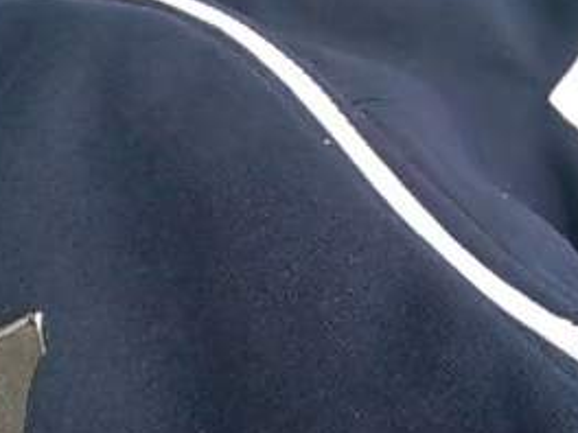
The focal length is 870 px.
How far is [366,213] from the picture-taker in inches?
5.51

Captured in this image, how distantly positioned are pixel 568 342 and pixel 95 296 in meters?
0.072

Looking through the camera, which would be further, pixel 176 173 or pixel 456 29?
pixel 456 29

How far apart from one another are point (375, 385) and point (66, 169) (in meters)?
0.066

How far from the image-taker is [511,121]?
0.772 ft

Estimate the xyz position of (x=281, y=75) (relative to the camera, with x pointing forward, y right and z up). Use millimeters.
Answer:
(169, -2, 27)

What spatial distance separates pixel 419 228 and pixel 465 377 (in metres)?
0.031

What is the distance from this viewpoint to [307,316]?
128 mm

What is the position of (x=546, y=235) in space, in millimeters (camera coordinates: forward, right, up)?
(174, 51, -4)

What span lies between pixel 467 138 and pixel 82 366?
0.130 metres

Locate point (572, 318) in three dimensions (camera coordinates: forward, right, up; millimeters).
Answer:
(137, 45, -16)

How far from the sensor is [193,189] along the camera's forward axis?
0.144 metres

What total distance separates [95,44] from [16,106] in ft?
0.065

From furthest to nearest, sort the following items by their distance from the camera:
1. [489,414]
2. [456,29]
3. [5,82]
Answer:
[456,29]
[5,82]
[489,414]

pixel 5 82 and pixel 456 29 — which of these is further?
pixel 456 29

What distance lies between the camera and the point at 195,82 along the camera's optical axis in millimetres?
159

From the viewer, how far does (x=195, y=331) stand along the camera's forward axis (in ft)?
0.428

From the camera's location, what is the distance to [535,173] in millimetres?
224

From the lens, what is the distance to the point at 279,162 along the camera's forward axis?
5.75 inches

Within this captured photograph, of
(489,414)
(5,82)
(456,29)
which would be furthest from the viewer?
(456,29)

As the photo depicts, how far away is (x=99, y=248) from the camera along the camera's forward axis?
0.458 ft

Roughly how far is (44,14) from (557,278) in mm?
112

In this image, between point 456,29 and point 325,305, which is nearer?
point 325,305
